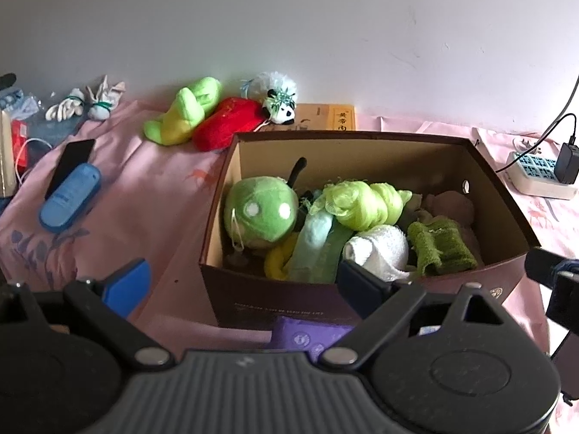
Q1. Pushing a blind up over this picture from the bottom, which disappears first: the green plush at (195,101) or the purple wipes pack at (291,334)?
A1. The purple wipes pack

Q2. If the image is cropped to the columns between its left edge and the green plush at (195,101)'s center, is the purple wipes pack at (291,334)'s center inside the crop?
A2. No

Q3. Counting objects from the left edge of the photo, would the green plush at (195,101) be counted before the purple wipes pack at (291,334)?
A3. Yes

Q4. Which half of the photo would you search to find the black phone at (76,154), left or right?
A4. Left

Q5. Suppose the blue case at (81,185) moved straight down the image without any sideways drift. Would it end up in the left half of the frame?
A5. Yes

